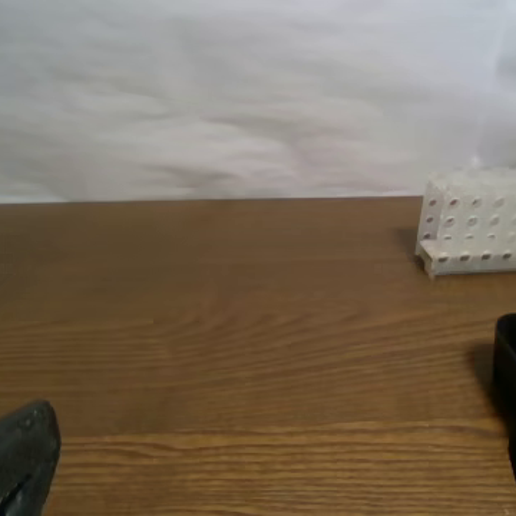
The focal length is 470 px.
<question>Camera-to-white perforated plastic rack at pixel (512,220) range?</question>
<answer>44.9 centimetres</answer>
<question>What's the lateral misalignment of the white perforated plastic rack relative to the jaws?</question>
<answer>20.1 centimetres right</answer>
